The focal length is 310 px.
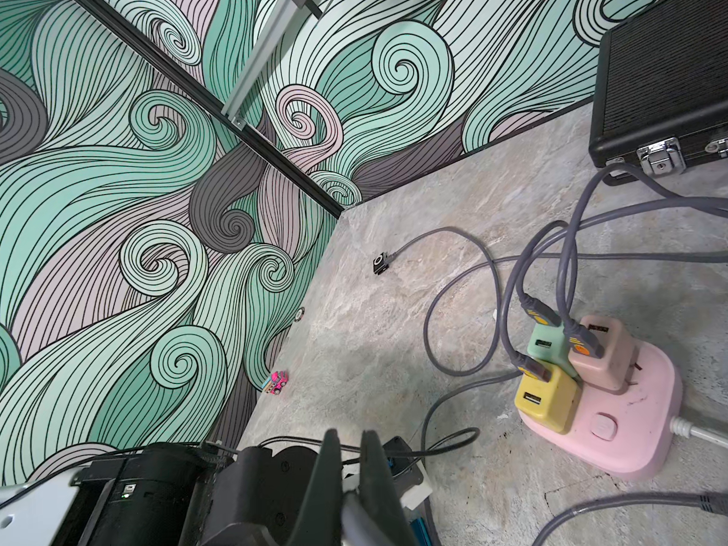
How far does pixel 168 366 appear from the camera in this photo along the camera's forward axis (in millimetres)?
665

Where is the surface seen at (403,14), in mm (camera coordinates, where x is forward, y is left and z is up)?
(488, -60, 376)

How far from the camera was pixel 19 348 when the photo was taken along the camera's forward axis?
524 millimetres

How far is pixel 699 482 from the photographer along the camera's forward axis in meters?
0.224

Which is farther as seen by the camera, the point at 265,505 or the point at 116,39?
the point at 116,39

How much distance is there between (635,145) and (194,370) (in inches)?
32.27

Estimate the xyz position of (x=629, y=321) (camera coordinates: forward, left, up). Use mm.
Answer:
(299, -240, -41)

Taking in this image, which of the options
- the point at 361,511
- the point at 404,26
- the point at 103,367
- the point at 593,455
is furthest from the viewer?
the point at 103,367

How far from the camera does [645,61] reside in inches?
13.93

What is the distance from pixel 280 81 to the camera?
0.663 metres

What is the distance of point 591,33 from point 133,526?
0.666 m

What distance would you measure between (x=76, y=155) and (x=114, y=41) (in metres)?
0.258

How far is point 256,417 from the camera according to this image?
2.230 feet

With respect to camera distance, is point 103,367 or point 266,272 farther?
point 266,272

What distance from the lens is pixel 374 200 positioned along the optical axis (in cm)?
80.0

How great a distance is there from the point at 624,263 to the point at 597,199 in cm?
8.9

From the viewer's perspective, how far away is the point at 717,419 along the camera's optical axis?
0.761ft

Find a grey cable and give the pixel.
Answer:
[351,524]
